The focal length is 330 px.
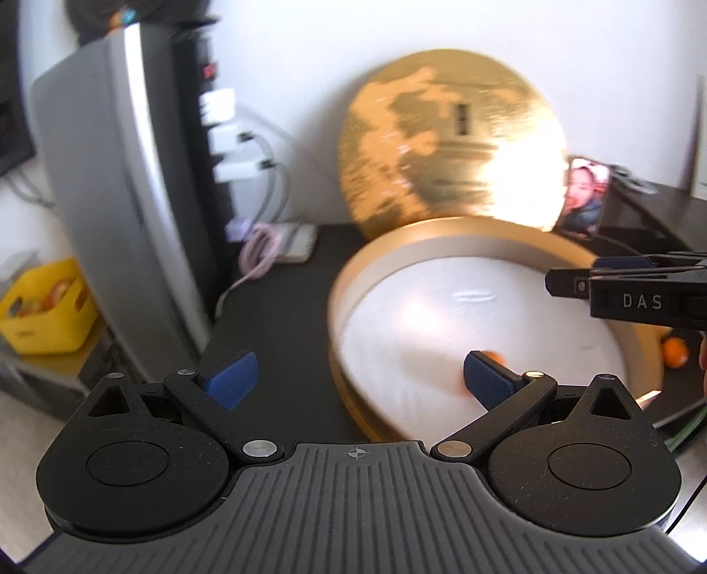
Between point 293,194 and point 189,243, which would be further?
point 293,194

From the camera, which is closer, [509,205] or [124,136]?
[124,136]

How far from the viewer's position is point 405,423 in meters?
0.285

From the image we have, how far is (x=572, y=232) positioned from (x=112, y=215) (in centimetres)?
81.2

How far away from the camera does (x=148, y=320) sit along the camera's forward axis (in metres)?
0.477

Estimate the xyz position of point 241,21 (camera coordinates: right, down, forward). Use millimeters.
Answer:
(-196, -417, 392)

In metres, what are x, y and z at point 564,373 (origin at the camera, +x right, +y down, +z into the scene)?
(0.228, 0.107, 0.311)

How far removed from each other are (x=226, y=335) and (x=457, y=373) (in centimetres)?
28.8

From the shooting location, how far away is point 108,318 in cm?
48.7

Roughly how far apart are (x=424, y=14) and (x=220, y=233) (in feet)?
1.626

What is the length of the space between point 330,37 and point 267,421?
0.544 meters

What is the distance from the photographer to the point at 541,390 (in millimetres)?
82

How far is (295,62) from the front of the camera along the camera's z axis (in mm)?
448

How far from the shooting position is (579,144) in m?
0.521

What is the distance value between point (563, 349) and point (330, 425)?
28.2 cm

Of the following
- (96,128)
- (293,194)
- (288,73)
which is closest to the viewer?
(96,128)

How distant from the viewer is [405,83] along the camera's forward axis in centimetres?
42.2

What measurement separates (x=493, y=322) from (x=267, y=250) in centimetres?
33.9

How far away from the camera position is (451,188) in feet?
1.540

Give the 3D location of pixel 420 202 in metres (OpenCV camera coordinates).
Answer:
(0.086, -0.111, 0.477)

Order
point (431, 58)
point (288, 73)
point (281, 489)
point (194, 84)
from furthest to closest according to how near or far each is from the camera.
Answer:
point (288, 73)
point (431, 58)
point (194, 84)
point (281, 489)

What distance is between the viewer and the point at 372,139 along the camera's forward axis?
45.0 cm

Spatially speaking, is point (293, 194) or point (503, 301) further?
point (293, 194)
